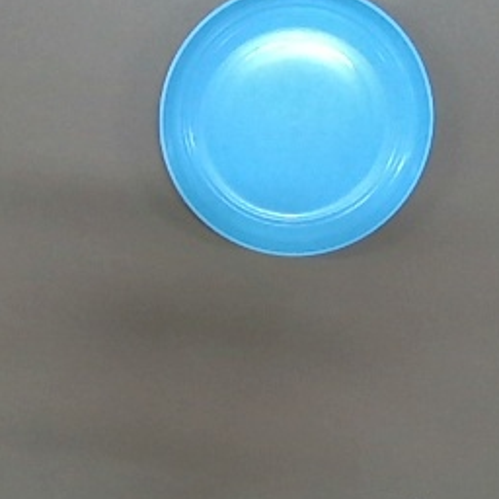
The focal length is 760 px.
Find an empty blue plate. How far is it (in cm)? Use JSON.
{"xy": [299, 119], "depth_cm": 56.3}
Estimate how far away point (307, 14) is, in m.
0.542
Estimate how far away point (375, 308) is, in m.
0.603
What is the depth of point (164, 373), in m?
0.623
